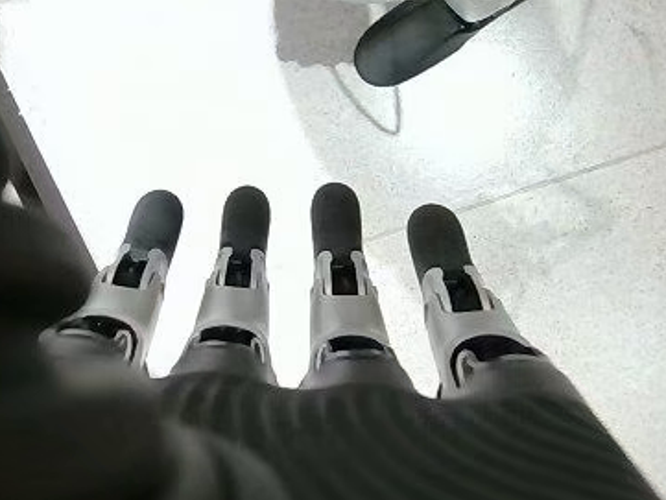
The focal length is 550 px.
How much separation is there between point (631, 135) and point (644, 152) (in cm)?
2.0

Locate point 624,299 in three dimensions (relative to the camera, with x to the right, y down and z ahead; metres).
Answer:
(0.289, 0.048, 0.609)

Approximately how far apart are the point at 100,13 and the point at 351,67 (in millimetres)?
279

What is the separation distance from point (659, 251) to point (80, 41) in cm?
63.8

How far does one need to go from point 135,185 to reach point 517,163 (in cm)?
41.2

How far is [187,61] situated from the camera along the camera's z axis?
22.37 inches

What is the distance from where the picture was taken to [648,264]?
595 mm

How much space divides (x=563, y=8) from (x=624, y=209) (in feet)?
0.661

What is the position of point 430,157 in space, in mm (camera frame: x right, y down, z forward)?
(99, -97, 583)

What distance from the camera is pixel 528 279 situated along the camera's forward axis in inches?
24.14

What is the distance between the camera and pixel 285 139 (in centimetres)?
58.5

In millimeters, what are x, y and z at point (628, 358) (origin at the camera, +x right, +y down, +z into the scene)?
(299, 110, 627)

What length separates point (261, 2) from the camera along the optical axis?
547 mm

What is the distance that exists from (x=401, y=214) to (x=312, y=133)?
0.420 feet

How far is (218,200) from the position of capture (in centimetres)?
60.9

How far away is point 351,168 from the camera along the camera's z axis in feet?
1.938

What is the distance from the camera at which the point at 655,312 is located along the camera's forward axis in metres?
0.609

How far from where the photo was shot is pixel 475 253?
61.0 cm
